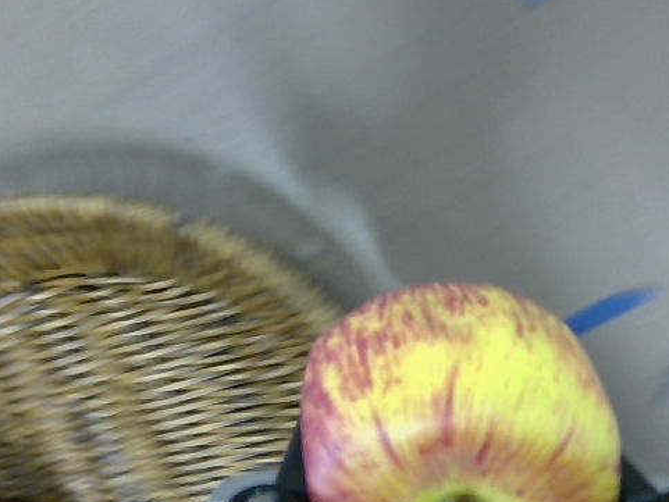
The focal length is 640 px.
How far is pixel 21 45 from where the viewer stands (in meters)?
0.25

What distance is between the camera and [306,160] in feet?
0.84

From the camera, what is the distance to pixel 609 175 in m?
0.25

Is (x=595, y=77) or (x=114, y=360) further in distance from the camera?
(x=114, y=360)

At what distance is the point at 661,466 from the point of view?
27.7 centimetres

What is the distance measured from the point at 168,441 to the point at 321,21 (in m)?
0.18

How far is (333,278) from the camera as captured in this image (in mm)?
267

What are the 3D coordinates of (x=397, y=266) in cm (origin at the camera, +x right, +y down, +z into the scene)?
(2.6, 0.6, 26.4)

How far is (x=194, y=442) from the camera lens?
275 mm

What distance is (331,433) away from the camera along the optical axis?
0.12m

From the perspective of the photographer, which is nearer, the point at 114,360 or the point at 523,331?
the point at 523,331

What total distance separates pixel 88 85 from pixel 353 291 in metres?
0.13

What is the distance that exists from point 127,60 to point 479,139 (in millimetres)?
140

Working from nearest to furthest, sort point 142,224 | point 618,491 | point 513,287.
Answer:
point 618,491 → point 142,224 → point 513,287

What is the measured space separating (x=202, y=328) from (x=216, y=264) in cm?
3.2

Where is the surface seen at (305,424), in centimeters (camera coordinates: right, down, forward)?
(-0.6, 3.4, 12.8)

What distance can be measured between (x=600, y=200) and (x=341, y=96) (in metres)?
0.11

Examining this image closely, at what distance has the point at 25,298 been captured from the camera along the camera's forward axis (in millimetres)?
269

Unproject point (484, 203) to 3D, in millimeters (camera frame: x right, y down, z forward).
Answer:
(60, -19, 255)

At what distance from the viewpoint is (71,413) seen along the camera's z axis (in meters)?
0.28

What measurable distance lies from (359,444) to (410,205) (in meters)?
0.15

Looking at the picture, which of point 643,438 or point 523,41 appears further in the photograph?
point 643,438

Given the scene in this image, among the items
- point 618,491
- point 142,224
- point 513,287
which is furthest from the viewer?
point 513,287
